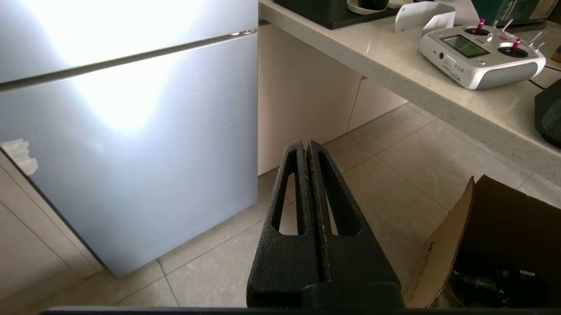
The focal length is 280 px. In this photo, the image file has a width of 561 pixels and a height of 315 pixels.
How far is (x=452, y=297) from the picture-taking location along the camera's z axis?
101.3cm

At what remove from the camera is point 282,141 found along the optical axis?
4.191ft

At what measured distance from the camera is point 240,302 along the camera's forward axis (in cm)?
99.9

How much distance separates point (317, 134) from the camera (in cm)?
142.9

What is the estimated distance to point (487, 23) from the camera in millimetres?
732

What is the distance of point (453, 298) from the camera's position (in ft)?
3.31

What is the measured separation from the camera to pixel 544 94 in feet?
1.45

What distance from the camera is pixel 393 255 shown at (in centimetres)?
116.0
